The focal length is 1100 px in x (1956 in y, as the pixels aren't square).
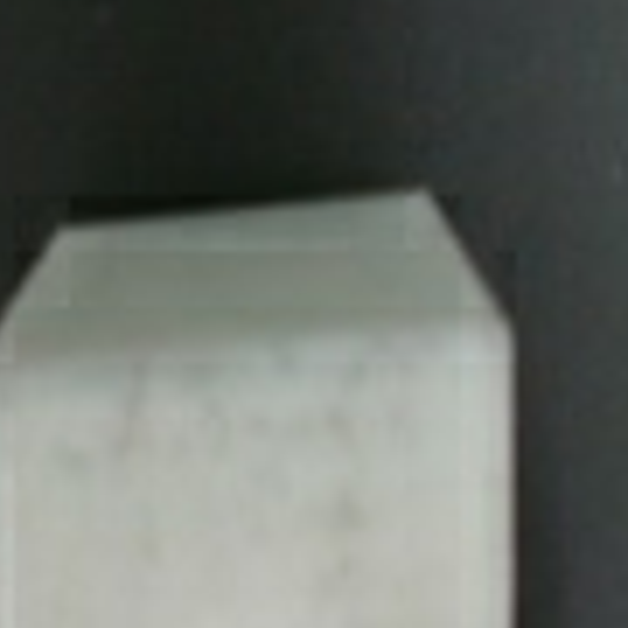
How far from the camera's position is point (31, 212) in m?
0.092

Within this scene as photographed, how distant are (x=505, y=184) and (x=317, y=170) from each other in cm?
1.6

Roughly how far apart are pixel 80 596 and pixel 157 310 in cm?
1.2

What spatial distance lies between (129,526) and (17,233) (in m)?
0.036

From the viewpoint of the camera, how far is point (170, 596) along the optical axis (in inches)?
2.42

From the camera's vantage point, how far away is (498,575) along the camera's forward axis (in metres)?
0.063

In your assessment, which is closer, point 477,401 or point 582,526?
point 477,401

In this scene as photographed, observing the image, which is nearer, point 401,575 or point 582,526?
point 401,575

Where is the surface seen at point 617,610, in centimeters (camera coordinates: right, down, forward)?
(2.6, 1.5, 9.7)

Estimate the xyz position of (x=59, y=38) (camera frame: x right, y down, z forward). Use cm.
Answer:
(-2.1, -1.3, 9.0)

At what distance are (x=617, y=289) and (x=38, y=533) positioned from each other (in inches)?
2.11

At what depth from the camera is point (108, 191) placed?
0.300 feet

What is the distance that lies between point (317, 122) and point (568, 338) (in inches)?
0.93

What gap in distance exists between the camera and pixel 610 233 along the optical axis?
0.308 ft

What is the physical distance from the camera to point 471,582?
0.062 meters

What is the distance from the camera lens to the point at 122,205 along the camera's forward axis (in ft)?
0.301

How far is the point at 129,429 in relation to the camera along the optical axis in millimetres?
60

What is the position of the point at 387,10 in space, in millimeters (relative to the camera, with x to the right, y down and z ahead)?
(6, -14, 91)

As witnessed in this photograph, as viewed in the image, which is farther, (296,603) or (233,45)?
(233,45)

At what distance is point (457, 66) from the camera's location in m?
0.092
